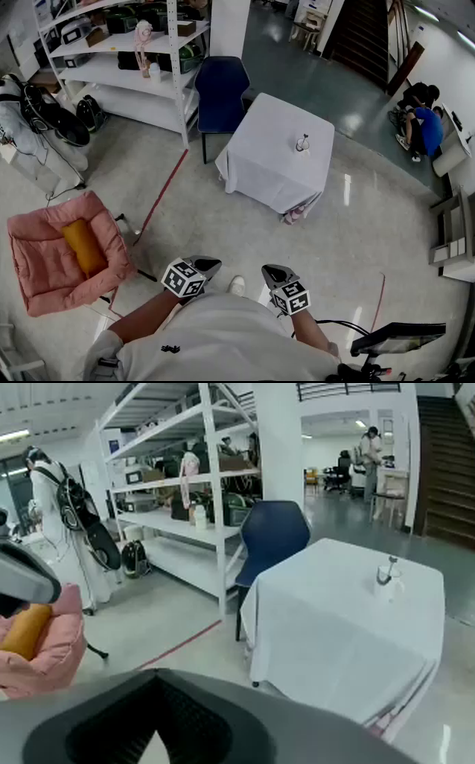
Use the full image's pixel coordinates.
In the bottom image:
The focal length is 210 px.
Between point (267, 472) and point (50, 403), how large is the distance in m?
3.924

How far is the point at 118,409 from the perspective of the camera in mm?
1502

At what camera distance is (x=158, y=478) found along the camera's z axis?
1.737 metres

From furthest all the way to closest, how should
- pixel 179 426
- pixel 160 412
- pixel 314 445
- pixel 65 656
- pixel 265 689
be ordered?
pixel 314 445 → pixel 160 412 → pixel 179 426 → pixel 265 689 → pixel 65 656

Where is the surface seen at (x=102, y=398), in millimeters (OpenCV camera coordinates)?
(-2225, -3372, 2607)

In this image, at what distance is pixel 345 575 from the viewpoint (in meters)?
0.839

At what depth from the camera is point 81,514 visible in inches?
49.86

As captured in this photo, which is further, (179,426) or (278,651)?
(179,426)

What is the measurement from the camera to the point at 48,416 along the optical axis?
2302 millimetres

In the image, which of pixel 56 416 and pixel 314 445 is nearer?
pixel 56 416

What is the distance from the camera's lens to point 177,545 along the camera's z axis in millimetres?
2535

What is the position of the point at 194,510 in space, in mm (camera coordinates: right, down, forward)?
(-316, -495, 1585)

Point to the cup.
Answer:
[386,574]

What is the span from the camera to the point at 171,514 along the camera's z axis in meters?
1.962

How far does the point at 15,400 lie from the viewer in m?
1.343

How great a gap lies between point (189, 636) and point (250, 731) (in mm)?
1463

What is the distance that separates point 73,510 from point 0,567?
1.480m

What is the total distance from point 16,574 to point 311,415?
7.713 meters
